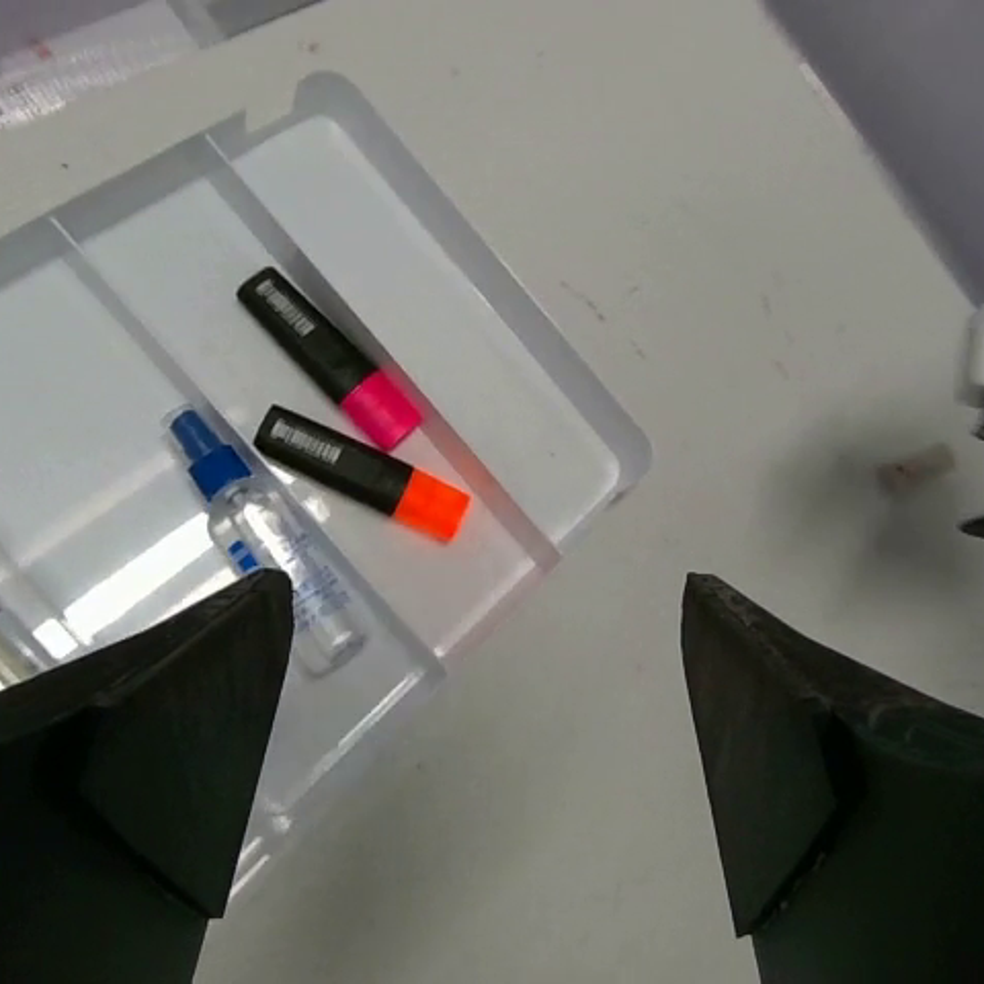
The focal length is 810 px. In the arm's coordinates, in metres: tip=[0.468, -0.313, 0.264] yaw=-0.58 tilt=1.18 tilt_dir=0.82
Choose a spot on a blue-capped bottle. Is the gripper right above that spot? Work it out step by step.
Blue-capped bottle: at (255, 527)
Going straight down, the gripper lands at: (301, 664)
Offset right in the image ≈ -0.028 m
Offset up in the image ≈ 0.057 m
Image right, in the arm's axes = (cos(yaw), sin(yaw)) = (cos(-0.58), sin(-0.58)) = (0.836, -0.548)
Image up, in the arm's axes = (-sin(yaw), cos(yaw)) = (0.548, 0.836)
Move = offset right × image right + offset up × image up = -0.028 × (0.836, -0.548) + 0.057 × (0.548, 0.836) = (0.008, 0.063) m
Target = tip + move = (0.468, -0.313) + (0.008, 0.063) = (0.476, -0.250) m
Distance to move = √(0.008² + 0.063²) = 0.064 m
Lined up (within 0.02 m)? 0.064 ≥ 0.02, so no
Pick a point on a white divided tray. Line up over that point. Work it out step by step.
White divided tray: at (31, 367)
Going straight down, the gripper lands at: (301, 664)
Offset right in the image ≈ -0.127 m
Offset up in the image ≈ 0.124 m
Image right, in the arm's axes = (cos(yaw), sin(yaw)) = (cos(-0.58), sin(-0.58)) = (0.836, -0.548)
Image up, in the arm's axes = (-sin(yaw), cos(yaw)) = (0.548, 0.836)
Move = offset right × image right + offset up × image up = -0.127 × (0.836, -0.548) + 0.124 × (0.548, 0.836) = (-0.038, 0.173) m
Target = tip + move = (0.468, -0.313) + (-0.038, 0.173) = (0.430, -0.140) m
Distance to move = √((-0.038)² + 0.173²) = 0.177 m
Lined up before the move (within 0.02 m)? 0.177 ≥ 0.02, so no
